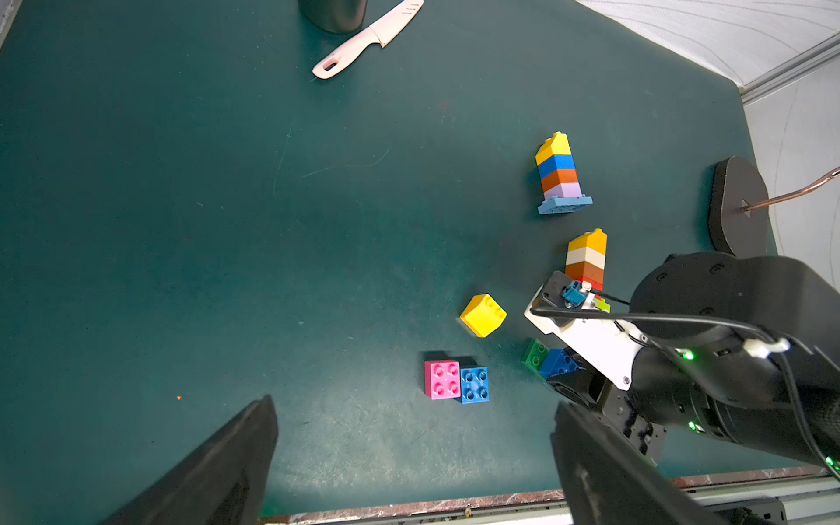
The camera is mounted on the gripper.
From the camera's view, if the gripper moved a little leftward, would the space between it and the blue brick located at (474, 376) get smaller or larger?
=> Larger.
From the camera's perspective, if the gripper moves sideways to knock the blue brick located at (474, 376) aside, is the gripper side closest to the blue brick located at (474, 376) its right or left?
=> Right.
